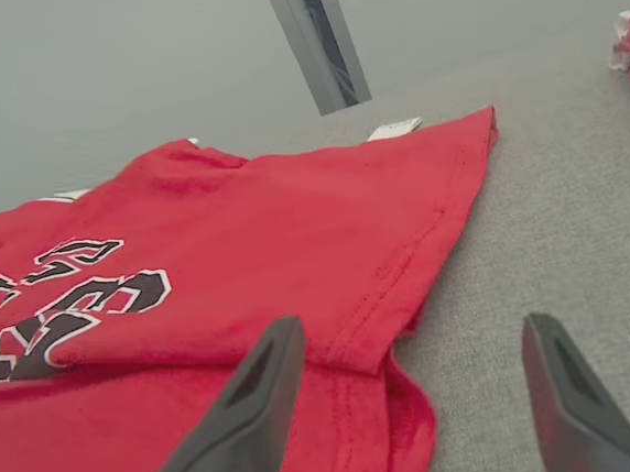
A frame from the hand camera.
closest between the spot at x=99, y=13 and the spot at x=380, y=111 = The spot at x=380, y=111
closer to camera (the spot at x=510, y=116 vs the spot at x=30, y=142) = The spot at x=510, y=116
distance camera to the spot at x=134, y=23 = 65.0 cm
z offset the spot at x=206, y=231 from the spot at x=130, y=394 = 7.2 cm
